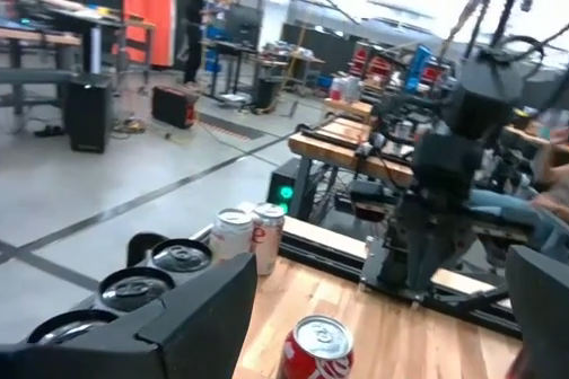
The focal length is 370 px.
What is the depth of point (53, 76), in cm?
309.5
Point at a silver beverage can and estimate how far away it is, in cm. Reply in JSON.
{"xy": [232, 231], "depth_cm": 59.0}
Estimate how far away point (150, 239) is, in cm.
62.8
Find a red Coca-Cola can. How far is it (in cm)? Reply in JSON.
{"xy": [316, 359], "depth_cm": 33.3}
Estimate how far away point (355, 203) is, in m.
0.414
